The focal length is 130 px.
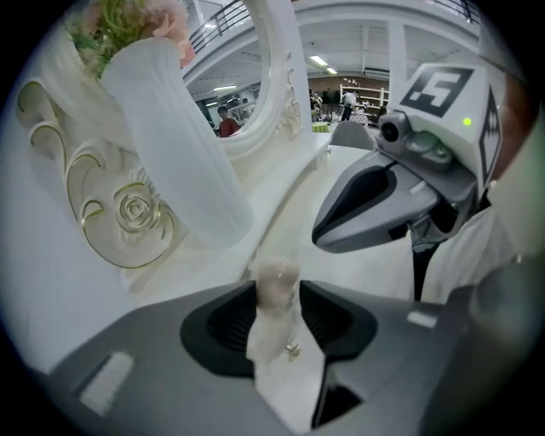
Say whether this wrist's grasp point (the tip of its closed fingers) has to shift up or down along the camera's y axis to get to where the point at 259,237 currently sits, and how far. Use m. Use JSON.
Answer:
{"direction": "up", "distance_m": 0.025}

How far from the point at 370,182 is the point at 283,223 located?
0.699 ft

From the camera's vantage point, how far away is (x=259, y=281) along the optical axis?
0.10m

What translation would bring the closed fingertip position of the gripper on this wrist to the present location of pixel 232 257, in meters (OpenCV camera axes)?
(-0.064, 0.000, 0.053)

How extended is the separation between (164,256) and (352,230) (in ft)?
0.86

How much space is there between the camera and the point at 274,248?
0.26 metres

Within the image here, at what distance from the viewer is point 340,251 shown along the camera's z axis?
105 millimetres

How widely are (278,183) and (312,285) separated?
21.2 centimetres

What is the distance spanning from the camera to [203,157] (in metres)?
0.10

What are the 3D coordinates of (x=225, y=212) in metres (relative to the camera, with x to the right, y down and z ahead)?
(-0.056, -0.006, 0.141)

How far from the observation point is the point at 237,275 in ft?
0.48

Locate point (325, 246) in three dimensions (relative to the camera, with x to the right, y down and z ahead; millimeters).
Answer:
(45, 26, 107)

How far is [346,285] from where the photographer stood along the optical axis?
187mm

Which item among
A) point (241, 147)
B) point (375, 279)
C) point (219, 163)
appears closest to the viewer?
point (219, 163)

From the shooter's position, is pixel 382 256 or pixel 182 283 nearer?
pixel 182 283

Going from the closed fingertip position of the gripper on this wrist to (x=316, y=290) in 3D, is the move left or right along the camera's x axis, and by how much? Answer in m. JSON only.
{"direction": "right", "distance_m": 0.018}

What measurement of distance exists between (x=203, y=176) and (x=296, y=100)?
19.70 inches

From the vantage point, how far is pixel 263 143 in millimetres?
304

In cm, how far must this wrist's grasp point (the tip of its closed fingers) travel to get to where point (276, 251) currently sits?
14.7

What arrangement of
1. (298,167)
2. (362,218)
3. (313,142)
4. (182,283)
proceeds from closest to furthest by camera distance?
(362,218)
(182,283)
(298,167)
(313,142)

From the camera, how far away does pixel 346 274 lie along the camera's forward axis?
20.0cm

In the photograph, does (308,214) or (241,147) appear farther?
(308,214)

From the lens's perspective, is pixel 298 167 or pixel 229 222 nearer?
pixel 229 222

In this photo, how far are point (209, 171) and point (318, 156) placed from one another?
0.40 m

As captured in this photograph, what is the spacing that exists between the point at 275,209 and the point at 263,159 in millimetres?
189

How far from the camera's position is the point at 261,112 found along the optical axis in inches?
11.38

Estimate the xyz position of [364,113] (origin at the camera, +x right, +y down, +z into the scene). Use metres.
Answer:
(2.955, -3.437, 3.016)
